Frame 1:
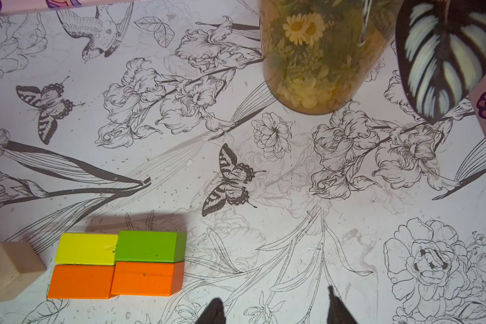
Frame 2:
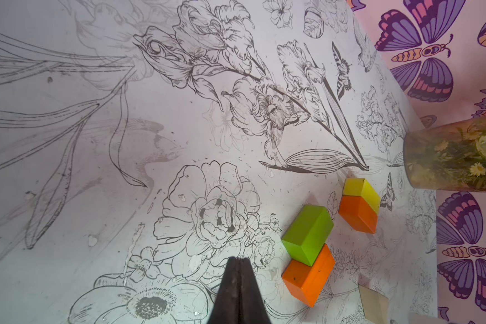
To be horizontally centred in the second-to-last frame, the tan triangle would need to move right.
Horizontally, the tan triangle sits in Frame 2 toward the right.
